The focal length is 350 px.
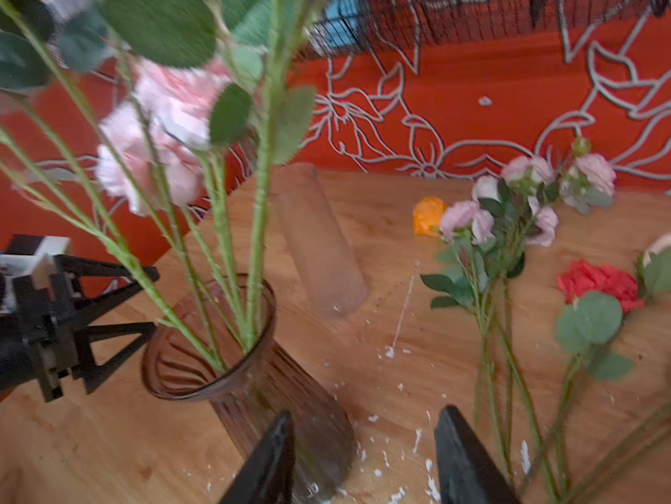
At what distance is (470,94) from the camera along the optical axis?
561 mm

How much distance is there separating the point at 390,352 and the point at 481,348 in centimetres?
11.1

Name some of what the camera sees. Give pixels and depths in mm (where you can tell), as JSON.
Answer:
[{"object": "pale pink sprig", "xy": [528, 204], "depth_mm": 478}, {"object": "clear ribbed glass cylinder", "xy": [317, 247]}, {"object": "orange bloom", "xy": [429, 215], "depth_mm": 537}]

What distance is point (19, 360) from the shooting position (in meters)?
0.313

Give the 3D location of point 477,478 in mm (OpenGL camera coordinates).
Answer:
(28, -41, -69)

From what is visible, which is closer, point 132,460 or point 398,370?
point 398,370

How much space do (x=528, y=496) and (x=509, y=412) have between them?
2.63 inches

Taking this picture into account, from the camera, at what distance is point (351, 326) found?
0.497 metres

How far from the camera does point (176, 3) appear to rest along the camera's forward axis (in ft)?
0.430

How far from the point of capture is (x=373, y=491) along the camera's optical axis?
1.160ft

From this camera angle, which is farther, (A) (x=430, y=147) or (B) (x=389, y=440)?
(A) (x=430, y=147)

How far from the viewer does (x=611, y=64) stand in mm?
429

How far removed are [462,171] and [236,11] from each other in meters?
0.601

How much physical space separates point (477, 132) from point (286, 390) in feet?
1.708

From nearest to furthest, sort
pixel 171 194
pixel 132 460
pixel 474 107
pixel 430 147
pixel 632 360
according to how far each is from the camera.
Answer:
pixel 171 194
pixel 632 360
pixel 132 460
pixel 474 107
pixel 430 147

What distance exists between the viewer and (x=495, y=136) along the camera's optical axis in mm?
583

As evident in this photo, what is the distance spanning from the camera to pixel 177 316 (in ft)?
0.925

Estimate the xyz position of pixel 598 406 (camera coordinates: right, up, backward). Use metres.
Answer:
(0.260, -0.141, -0.331)
